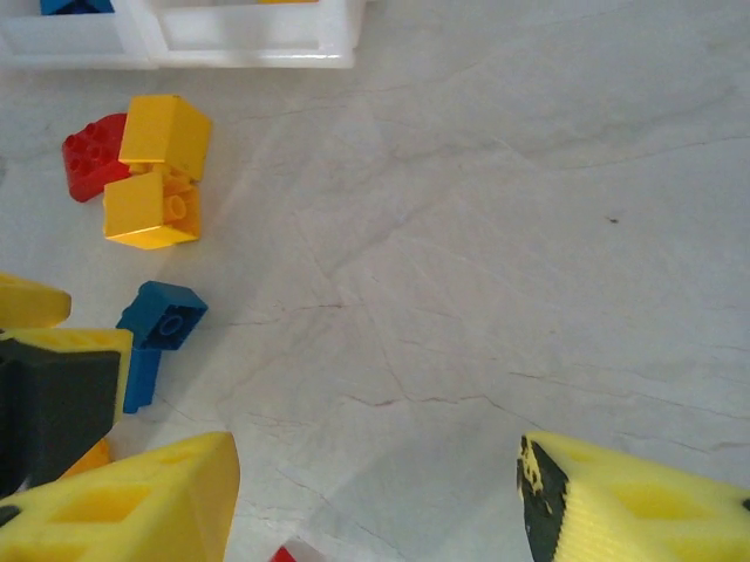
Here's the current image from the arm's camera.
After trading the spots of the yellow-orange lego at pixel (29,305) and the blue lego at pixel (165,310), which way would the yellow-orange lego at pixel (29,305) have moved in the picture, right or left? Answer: Right
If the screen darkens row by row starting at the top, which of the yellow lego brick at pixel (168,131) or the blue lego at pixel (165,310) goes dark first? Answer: The yellow lego brick
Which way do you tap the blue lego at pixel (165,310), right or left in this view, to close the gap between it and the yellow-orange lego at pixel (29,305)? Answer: Left
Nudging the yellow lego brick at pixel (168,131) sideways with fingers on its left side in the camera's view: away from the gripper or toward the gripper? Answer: Toward the gripper
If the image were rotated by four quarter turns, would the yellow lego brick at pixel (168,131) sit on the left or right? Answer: Left
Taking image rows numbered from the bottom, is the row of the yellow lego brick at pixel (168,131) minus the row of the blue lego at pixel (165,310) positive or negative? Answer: Positive
